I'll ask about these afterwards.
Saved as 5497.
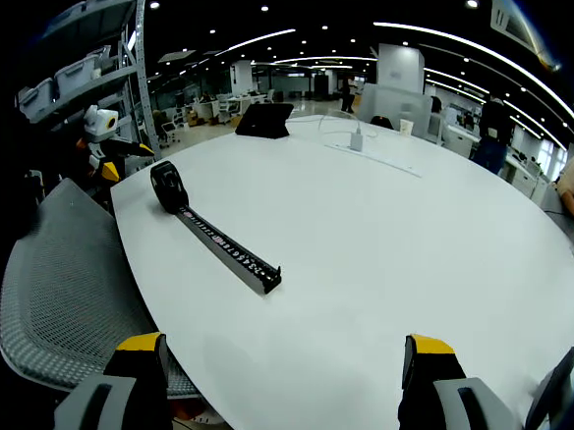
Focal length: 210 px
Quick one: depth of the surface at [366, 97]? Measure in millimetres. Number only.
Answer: 1152
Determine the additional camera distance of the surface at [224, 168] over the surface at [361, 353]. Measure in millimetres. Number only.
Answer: 318
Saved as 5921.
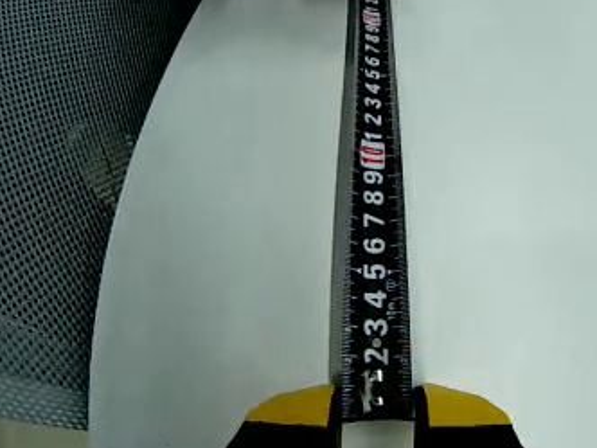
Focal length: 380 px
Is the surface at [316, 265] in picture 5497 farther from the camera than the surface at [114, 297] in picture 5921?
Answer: Yep
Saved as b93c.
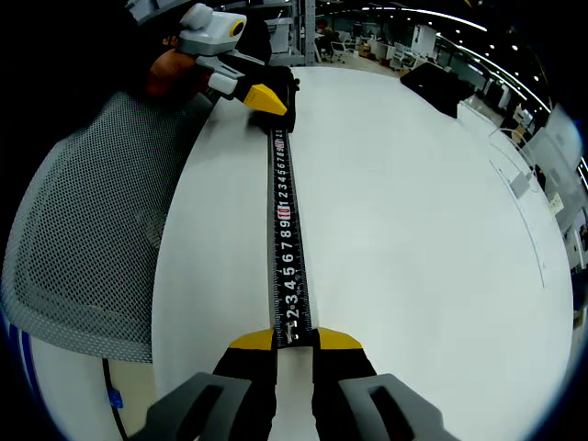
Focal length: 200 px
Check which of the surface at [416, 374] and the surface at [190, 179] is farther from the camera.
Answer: surface at [190, 179]
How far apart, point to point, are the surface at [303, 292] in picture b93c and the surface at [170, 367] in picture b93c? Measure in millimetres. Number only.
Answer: 132
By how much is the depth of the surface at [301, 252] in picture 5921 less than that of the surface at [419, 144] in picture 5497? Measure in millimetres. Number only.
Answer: 533
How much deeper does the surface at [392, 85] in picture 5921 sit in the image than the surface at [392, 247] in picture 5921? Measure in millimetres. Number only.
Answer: 34
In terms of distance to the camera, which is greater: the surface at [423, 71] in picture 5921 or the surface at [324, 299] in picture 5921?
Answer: surface at [423, 71] in picture 5921
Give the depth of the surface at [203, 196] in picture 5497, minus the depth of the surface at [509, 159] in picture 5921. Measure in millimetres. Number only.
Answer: 211
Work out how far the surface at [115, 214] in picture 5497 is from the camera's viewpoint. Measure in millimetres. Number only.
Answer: 355
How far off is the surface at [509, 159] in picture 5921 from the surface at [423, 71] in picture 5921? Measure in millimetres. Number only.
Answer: 67
